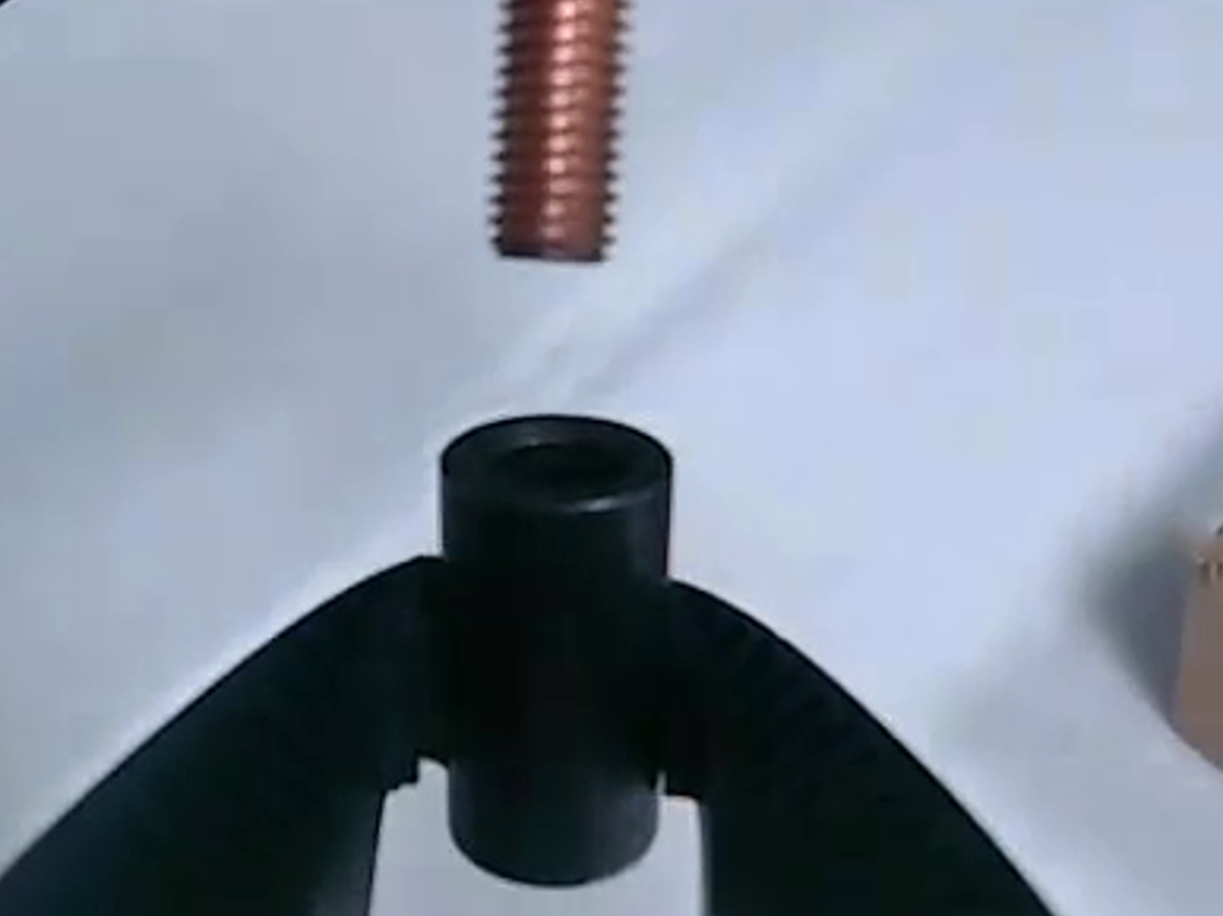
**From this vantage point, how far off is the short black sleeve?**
130 mm

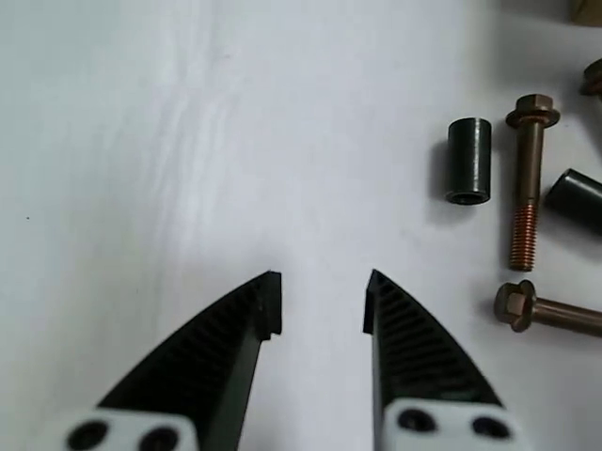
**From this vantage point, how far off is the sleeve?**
175 mm

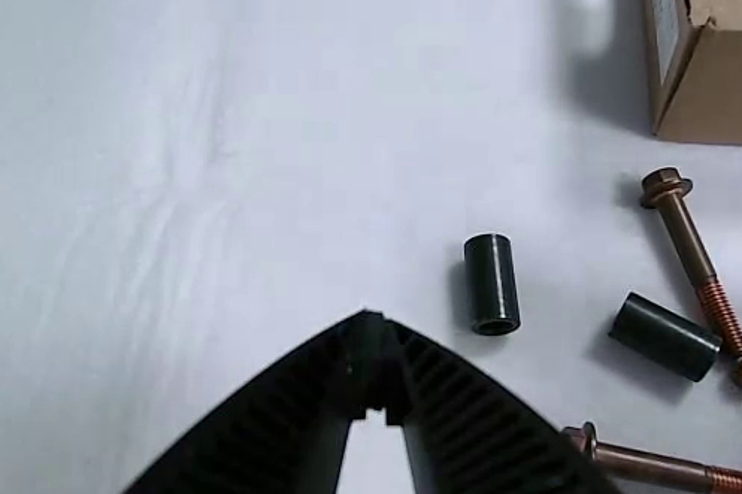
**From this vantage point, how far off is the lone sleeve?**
247 mm

